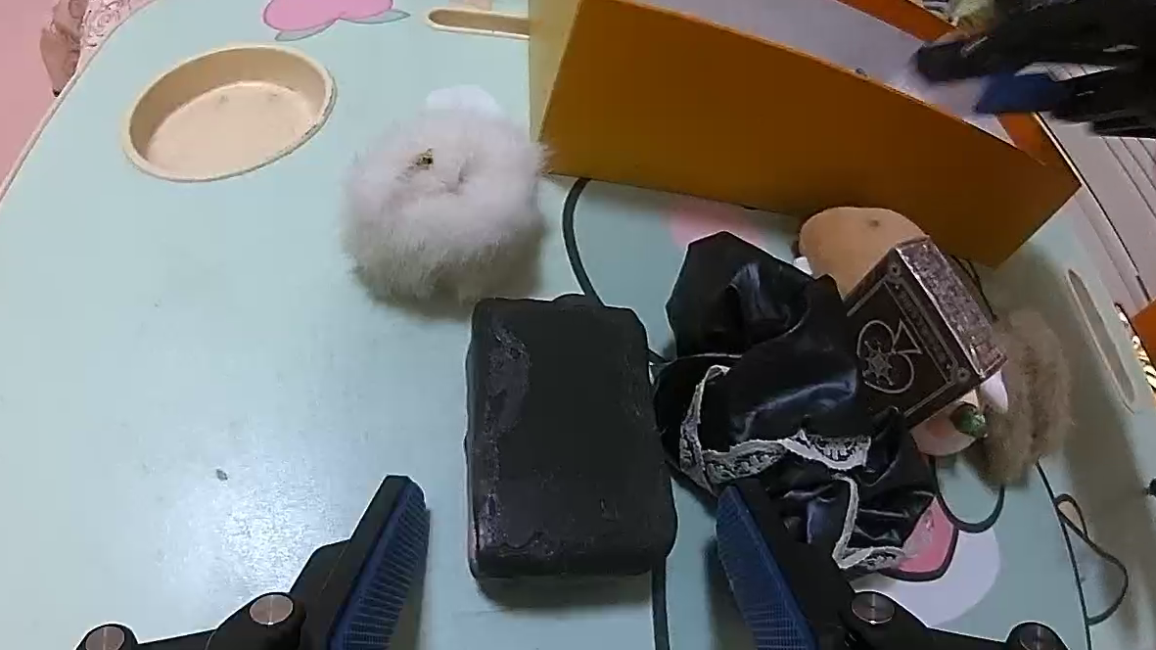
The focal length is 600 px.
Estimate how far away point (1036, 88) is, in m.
0.177
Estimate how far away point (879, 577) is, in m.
0.144
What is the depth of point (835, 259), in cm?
17.5
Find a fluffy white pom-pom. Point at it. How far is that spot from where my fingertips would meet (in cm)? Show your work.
Where the fingertips would meet: at (565, 495), depth ≈ 13.1 cm
Fluffy white pom-pom: at (442, 212), depth ≈ 14.1 cm
Forward = object depth − fingertip depth = 14.1 − 13.1 = 1.0 cm
Right of the fingertips ≈ -2.9 cm
Down from the fingertips ≈ -6.5 cm
Total distance = √(forward² + right² + down²) = √(1.0² + (-2.9)² + (-6.5)²) = 7.2 cm
